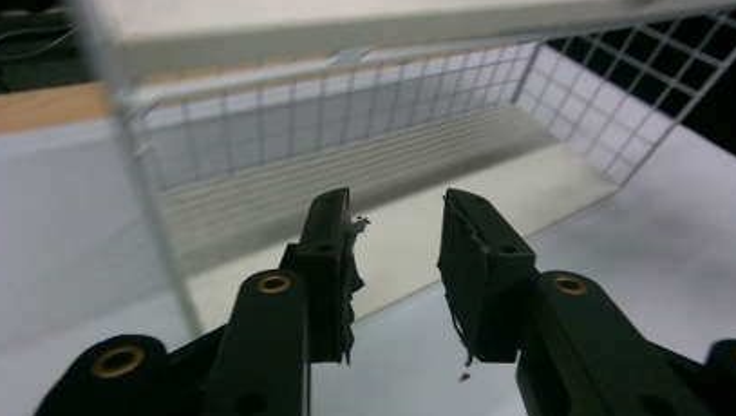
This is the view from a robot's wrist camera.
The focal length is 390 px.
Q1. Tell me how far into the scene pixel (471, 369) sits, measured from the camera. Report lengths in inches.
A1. 9.8 in

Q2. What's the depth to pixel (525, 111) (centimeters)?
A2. 45.2 cm

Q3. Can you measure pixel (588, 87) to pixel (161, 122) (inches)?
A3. 21.5 in

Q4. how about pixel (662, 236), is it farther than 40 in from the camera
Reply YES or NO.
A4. NO

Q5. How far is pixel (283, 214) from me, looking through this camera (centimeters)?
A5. 29.0 cm

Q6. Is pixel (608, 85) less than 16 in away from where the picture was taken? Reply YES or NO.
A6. NO

